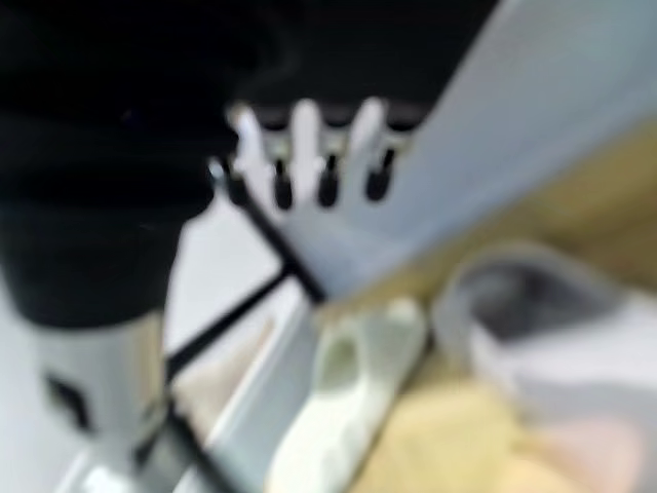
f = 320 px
Which is farther out, pixel (345, 116) or pixel (125, 228)? My answer is pixel (345, 116).
Which is farther out, pixel (47, 249) or pixel (149, 332)? My answer is pixel (149, 332).
Which is farther out, pixel (125, 247) or pixel (116, 394)? My answer is pixel (116, 394).
